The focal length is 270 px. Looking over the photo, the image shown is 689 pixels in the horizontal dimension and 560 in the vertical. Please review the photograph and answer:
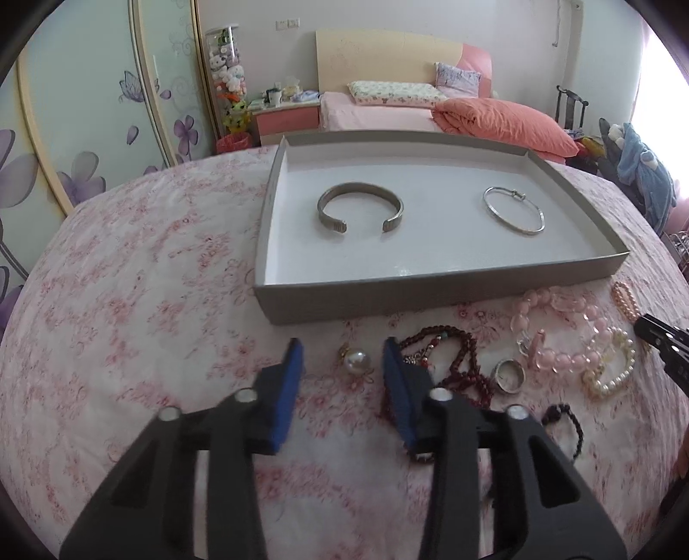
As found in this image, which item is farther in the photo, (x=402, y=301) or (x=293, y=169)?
(x=293, y=169)

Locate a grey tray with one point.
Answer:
(430, 297)

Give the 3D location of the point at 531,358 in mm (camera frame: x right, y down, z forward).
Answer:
(107, 44, 119)

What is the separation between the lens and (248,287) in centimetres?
16.3

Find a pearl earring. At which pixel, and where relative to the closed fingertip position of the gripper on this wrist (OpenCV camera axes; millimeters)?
(357, 361), offset (7, 4, -6)

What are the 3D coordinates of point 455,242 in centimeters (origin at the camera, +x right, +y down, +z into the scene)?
(8.4, -2.9, 18.5)

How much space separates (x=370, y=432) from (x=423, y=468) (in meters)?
0.031

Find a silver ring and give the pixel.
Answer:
(508, 376)

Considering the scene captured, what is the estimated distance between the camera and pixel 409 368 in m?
0.092

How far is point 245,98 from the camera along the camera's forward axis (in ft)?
5.217

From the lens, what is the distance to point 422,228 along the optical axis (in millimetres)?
195

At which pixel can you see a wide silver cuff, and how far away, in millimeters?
(360, 211), 207 millimeters

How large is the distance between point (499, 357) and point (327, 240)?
0.449 ft

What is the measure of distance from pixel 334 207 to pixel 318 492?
19.5 cm

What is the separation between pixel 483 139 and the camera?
0.261m

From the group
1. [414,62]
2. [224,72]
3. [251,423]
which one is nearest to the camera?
[251,423]

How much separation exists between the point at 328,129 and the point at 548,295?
1.368 meters

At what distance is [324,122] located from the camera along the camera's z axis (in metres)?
1.383

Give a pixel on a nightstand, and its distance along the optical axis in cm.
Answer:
[283, 118], 153.9 cm

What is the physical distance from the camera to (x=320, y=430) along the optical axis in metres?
0.109

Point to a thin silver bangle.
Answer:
(513,210)

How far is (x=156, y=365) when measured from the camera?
12.6 cm

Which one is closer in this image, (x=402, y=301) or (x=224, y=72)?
(x=402, y=301)
